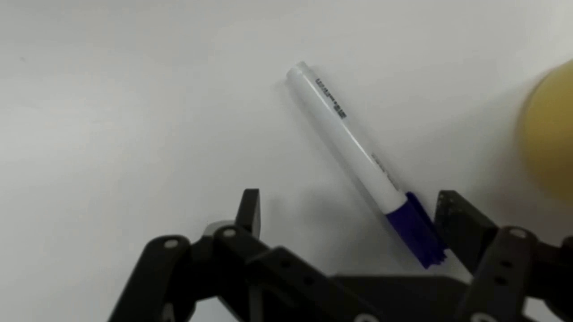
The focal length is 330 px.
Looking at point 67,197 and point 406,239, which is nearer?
point 406,239

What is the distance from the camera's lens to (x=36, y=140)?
206 millimetres

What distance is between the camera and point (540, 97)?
0.172 meters

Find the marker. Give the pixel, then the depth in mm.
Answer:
(347, 138), 185 mm

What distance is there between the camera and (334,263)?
0.196 metres

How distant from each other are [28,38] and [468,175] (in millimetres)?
276

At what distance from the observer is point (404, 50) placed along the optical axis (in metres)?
0.187

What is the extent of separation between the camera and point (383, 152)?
190mm

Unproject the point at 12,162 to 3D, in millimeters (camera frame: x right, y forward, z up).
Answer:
(-174, 207, 0)

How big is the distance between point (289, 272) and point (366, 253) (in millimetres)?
117

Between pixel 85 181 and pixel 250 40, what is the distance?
5.26 inches

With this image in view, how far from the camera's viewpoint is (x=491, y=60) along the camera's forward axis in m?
0.183

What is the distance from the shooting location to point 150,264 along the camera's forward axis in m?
0.098

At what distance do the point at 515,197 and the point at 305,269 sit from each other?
0.157 m

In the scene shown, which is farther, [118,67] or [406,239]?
[118,67]

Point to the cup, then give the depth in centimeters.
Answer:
[553, 134], 15.4 centimeters

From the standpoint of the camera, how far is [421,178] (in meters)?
0.189

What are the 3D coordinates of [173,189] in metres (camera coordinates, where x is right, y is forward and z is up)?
(-0.071, 0.200, -0.016)
